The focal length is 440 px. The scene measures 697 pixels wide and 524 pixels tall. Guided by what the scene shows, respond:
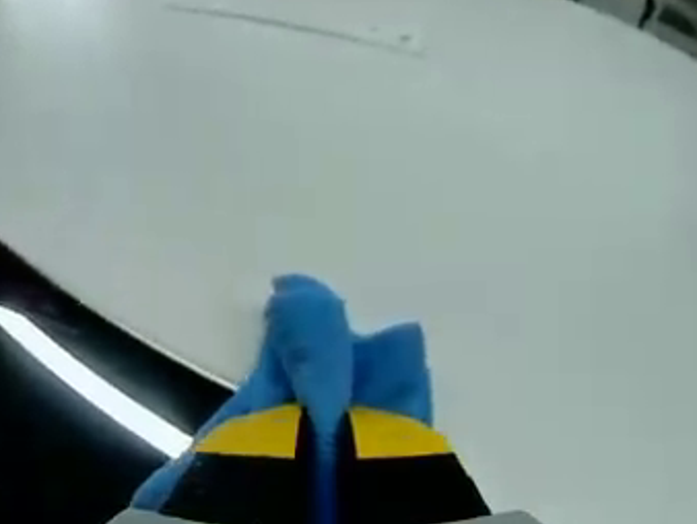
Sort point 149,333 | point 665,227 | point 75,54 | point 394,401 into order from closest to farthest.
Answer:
point 394,401, point 149,333, point 665,227, point 75,54

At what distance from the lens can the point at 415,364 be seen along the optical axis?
0.125 m

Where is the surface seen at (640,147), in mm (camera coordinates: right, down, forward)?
(245, -85, 294)

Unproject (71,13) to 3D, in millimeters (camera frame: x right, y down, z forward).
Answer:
(-325, -290, 376)

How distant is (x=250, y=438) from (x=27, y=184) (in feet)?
0.649

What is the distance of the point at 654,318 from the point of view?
18.0 cm

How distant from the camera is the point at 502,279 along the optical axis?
0.187 metres

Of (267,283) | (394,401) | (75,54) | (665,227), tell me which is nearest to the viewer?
(394,401)

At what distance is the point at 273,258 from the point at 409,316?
0.198ft

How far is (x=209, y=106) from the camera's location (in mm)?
251

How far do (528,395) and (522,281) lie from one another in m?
0.056

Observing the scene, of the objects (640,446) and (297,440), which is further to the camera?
(640,446)

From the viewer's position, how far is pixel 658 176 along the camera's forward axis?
26.9 centimetres

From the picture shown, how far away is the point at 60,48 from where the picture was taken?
30.6 centimetres

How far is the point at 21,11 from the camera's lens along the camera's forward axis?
1.306 feet

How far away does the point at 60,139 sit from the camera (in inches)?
8.52

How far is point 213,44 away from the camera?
0.318 meters

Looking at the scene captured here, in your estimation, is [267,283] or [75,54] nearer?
[267,283]

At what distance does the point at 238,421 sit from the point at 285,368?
0.025 metres

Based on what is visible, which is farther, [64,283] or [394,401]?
[64,283]

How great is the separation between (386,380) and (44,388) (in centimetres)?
11.4

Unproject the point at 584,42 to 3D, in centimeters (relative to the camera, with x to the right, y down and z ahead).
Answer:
(32.8, -28.1, 47.1)

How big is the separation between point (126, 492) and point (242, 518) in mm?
67
